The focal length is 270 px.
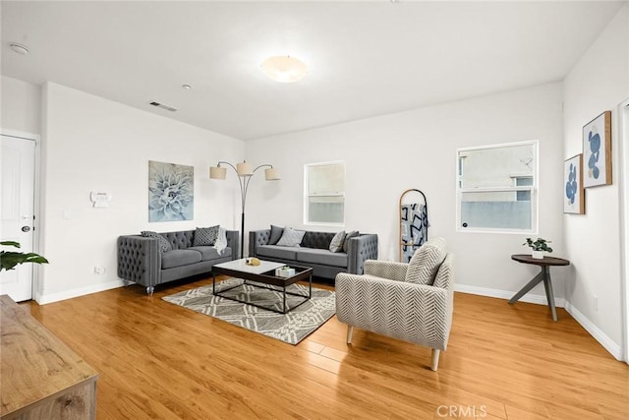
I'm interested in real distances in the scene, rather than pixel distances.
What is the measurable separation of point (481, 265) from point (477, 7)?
3.10 metres

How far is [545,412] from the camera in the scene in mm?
1656

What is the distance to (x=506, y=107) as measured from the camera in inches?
146

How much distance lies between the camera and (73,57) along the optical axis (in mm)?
2924

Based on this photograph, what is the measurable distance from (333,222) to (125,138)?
3719 mm

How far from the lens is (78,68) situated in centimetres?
315

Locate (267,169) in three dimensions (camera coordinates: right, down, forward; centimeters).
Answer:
(-93, -80, 548)

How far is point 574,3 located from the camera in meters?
2.14

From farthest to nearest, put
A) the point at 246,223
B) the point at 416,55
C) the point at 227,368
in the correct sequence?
the point at 246,223 → the point at 416,55 → the point at 227,368

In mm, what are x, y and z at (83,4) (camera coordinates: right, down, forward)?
(-1835, -1628, 2176)

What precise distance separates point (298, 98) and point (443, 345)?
348 cm

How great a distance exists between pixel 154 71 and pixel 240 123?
201 centimetres

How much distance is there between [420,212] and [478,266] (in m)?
1.07

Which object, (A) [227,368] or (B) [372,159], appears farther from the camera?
(B) [372,159]

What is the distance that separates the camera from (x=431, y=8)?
85.4 inches

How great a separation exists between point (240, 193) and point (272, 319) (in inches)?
154

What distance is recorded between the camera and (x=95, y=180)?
12.9 ft

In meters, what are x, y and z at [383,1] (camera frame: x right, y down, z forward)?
(0.53, -1.60, 2.11)

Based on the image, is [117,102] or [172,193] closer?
[117,102]

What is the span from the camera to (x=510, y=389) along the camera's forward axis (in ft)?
6.13

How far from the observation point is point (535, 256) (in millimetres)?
3191

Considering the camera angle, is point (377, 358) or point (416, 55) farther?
point (416, 55)

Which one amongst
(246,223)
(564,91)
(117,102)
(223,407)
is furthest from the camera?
(246,223)
